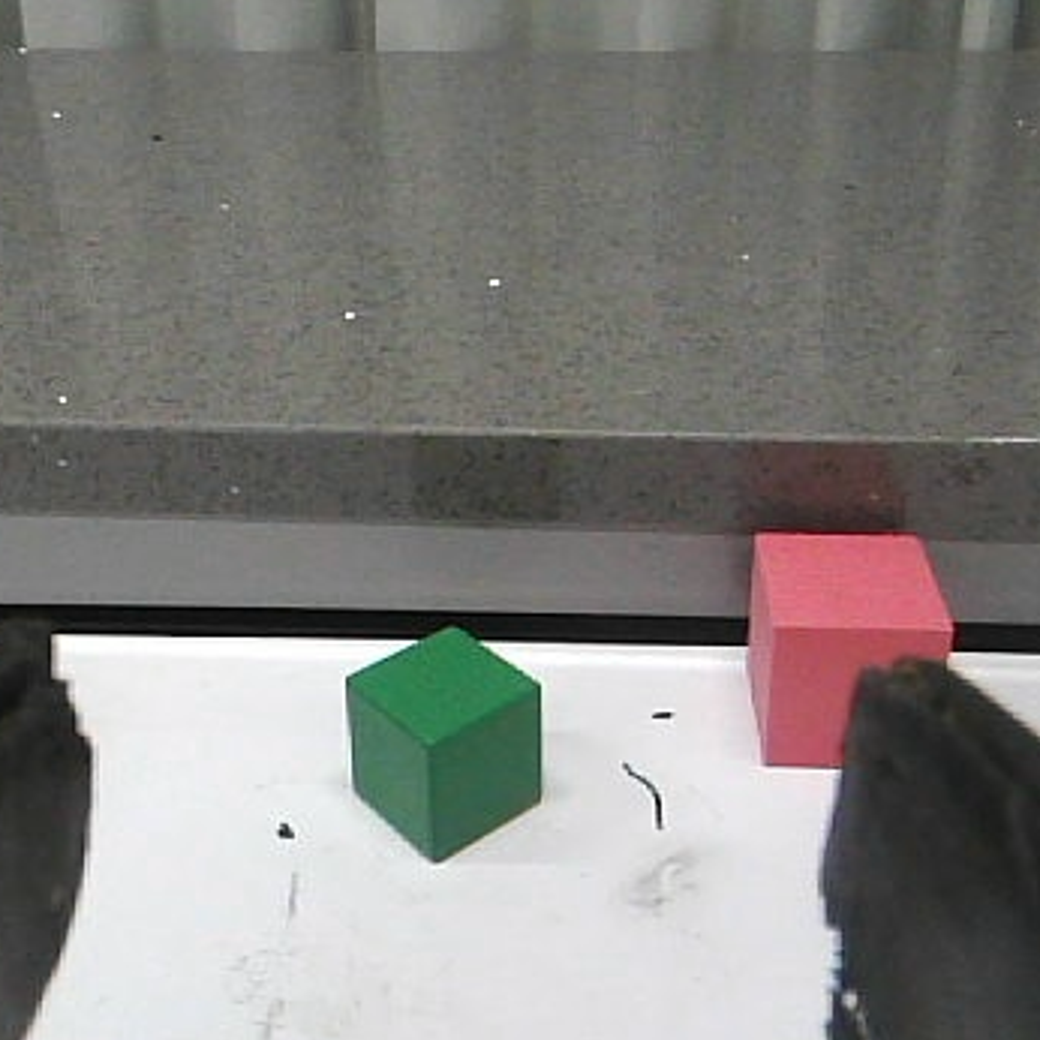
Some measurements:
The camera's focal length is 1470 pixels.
Spin the picture a full turn in its own plane. Which side of the pink cube at pixel x=840, y=605 is the green cube at pixel x=446, y=743 on then, right or left?
Answer: left
If this image were projected onto a thin screen and watched from behind the screen, would the pink cube at pixel x=840, y=605 appear to the left or right of the green cube at pixel x=446, y=743?
Answer: left
